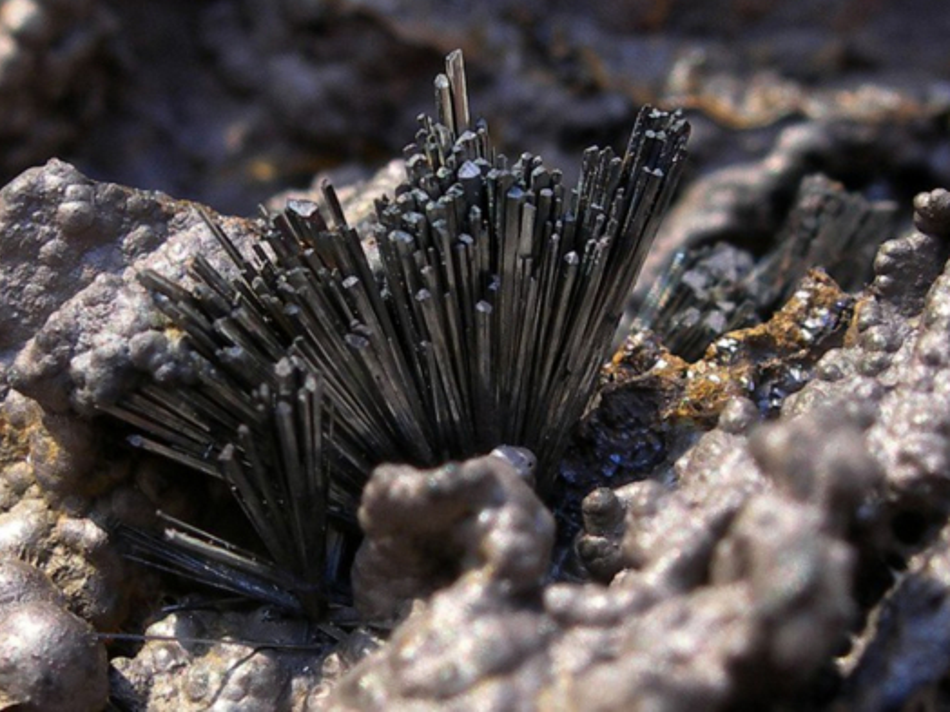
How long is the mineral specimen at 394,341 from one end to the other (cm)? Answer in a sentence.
Physically, the mineral specimen at 394,341 is about 2 cm in length.
